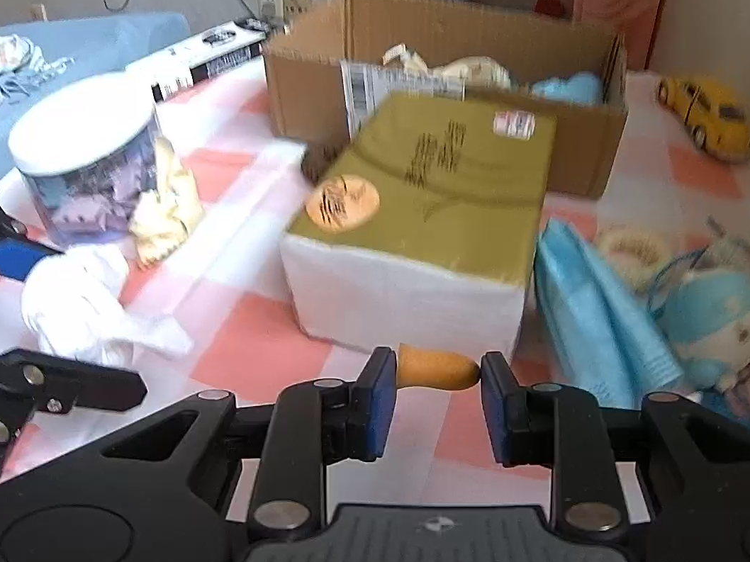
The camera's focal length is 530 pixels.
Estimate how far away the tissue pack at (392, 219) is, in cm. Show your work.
True size ≈ 9.3 cm
Edges: (305, 204), (534, 245)
Size in the image = √((534 - 305)² + (245 - 204)²) = 233 px
Depth = focal length × true size / size in the image = 530 × 9.3 / 233 = 21.2 cm
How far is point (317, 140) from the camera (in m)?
0.346
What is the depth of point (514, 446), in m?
0.096
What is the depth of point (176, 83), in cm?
41.4
